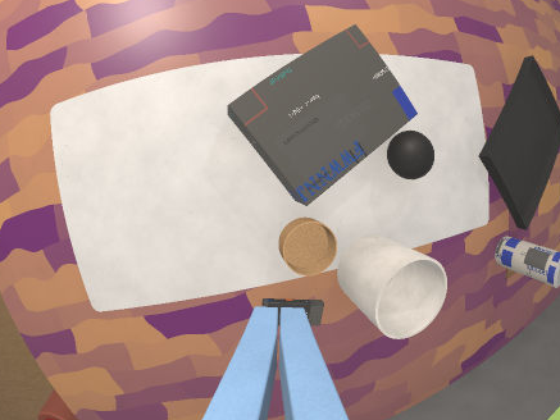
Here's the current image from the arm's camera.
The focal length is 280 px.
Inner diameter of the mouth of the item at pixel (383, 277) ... 82 mm
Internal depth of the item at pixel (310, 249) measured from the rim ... 25 mm
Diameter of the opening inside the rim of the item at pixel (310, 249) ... 56 mm
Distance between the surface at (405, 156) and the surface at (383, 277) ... 128 mm
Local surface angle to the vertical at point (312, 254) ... 89 degrees
